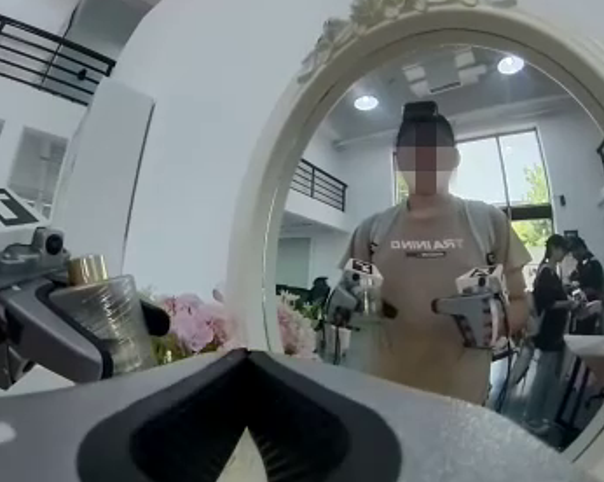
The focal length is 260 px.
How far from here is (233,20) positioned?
0.580m

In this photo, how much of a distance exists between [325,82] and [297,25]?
169 millimetres

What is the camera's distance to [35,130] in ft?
6.040

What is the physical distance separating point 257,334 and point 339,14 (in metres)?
0.484

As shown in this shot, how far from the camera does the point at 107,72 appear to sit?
244.2cm

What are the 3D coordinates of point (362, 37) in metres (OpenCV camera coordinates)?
(0.092, -0.271, 0.306)

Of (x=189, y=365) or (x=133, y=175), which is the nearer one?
(x=189, y=365)

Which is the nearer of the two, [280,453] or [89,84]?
[280,453]

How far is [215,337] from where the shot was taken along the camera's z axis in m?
0.310

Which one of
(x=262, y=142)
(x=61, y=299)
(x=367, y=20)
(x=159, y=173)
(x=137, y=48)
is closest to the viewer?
(x=61, y=299)

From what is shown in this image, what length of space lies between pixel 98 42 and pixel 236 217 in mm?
4265

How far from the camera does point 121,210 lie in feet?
2.842

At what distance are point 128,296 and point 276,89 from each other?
40.2cm

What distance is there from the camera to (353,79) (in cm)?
35.3

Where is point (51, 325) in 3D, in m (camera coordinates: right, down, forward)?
(-0.145, 0.054, 0.110)

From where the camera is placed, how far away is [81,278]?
0.151 metres

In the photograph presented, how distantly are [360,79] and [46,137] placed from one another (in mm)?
3544

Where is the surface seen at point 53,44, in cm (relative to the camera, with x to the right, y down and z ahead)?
(-297.4, -248.1, 186.2)

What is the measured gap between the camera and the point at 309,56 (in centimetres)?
35.0

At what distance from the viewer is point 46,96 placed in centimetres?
186.1

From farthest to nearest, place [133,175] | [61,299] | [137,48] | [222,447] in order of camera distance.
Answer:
[137,48], [133,175], [61,299], [222,447]

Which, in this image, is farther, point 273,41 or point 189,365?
point 273,41

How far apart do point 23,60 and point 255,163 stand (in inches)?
153.59
